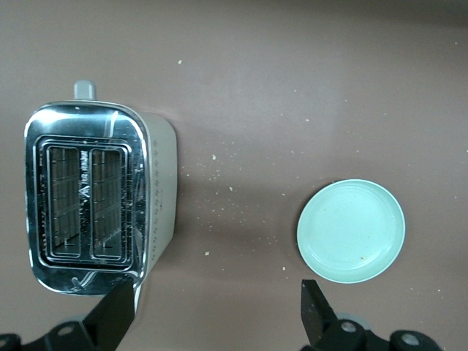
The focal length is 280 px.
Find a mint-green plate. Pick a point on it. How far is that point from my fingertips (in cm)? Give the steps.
Where the fingertips would meet: at (218, 285), depth ≈ 16.4 cm
Mint-green plate: at (352, 223), depth ≈ 53.0 cm
Forward = object depth - fingertip depth = 53.0 - 16.4 = 36.6 cm
Right of the fingertips ≈ 22.7 cm
Down from the fingertips ≈ 2.2 cm
Total distance = √(forward² + right² + down²) = √(36.6² + 22.7² + 2.2²) = 43.1 cm
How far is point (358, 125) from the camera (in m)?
0.51
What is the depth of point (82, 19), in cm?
48.5
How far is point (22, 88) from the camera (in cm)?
50.2
